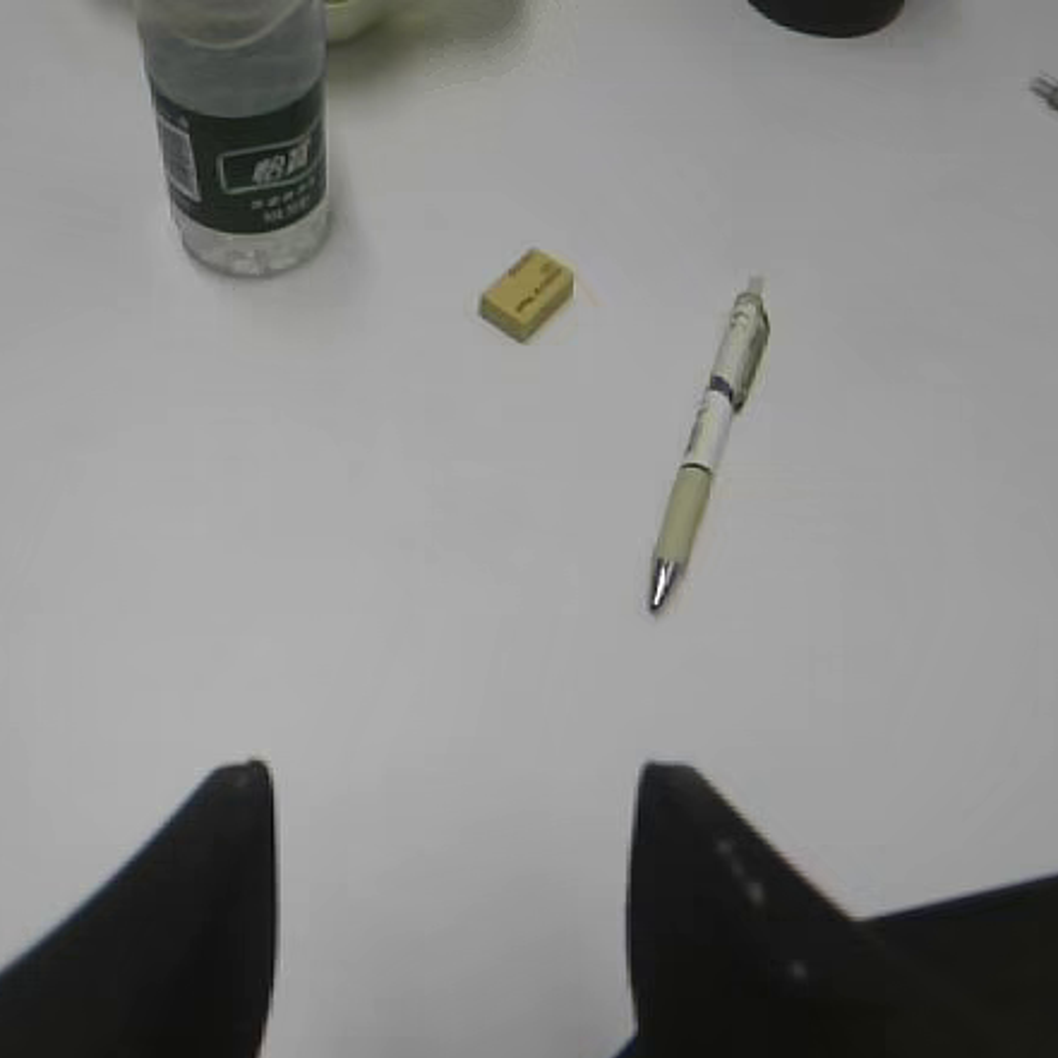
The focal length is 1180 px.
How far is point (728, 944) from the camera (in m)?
0.086
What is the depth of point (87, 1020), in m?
0.074
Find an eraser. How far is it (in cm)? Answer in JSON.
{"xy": [526, 293], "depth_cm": 43.1}
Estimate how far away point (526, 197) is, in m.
0.471
